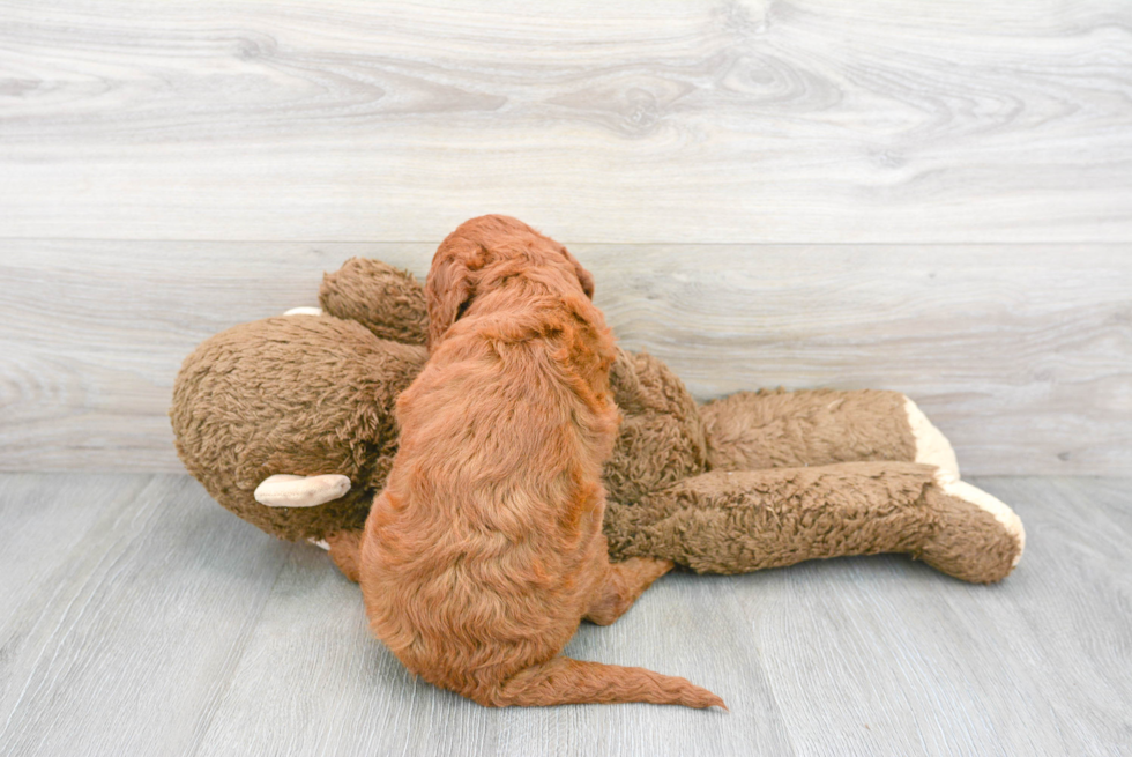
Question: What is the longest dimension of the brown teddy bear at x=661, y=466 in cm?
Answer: 54.0 centimeters

